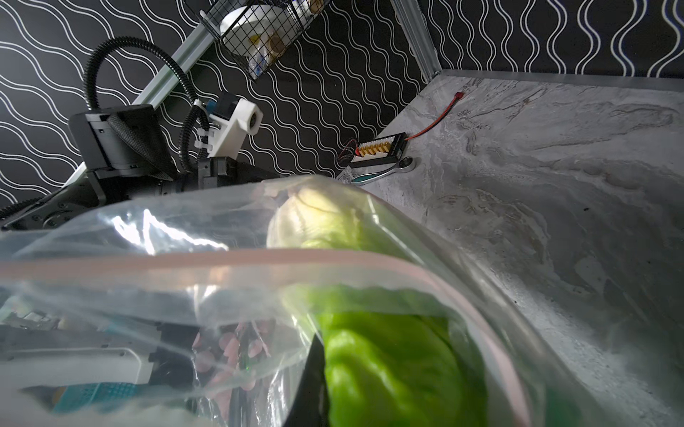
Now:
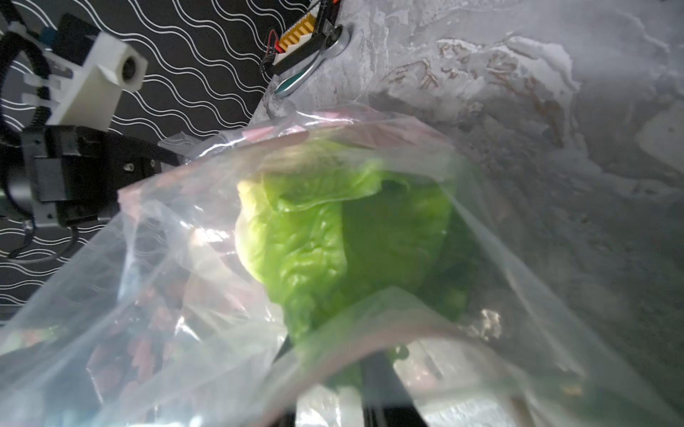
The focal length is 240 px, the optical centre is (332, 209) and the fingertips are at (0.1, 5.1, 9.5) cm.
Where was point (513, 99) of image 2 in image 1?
[518, 233]
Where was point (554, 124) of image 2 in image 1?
[539, 251]
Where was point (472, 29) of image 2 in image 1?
[496, 189]
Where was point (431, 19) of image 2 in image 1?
[472, 175]
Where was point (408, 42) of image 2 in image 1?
[457, 183]
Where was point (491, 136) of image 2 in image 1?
[507, 249]
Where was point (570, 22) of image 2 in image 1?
[545, 206]
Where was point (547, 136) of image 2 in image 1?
[535, 256]
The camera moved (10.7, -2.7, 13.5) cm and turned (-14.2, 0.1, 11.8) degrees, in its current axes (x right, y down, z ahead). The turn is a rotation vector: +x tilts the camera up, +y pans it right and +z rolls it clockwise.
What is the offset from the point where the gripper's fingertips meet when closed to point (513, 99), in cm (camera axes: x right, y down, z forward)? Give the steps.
Match in image 1: (518, 233)
Lens distortion: small, but non-square pixels can throw off triangulation
Estimated depth ≈ 14.7 cm
Right of the camera ≈ 11.2 cm
Down from the camera ≈ -6.3 cm
From the fingertips = (right, down, depth) - fingertips = (11.2, -6.3, 14.7) - (0.1, 5.1, 9.5) = (11.1, -11.4, 5.2) cm
If I closed now, would that point be between the fingertips? no
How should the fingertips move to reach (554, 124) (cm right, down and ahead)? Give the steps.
Match in image 1: (539, 251)
Lens distortion: small, but non-square pixels can throw off triangulation
Estimated depth ≈ 12.9 cm
Right of the camera ≈ 12.0 cm
Down from the camera ≈ -4.3 cm
From the fingertips = (right, down, depth) - fingertips = (12.0, -4.3, 12.9) - (0.1, 5.1, 9.5) = (11.9, -9.4, 3.4) cm
If I closed now, would that point be between the fingertips? no
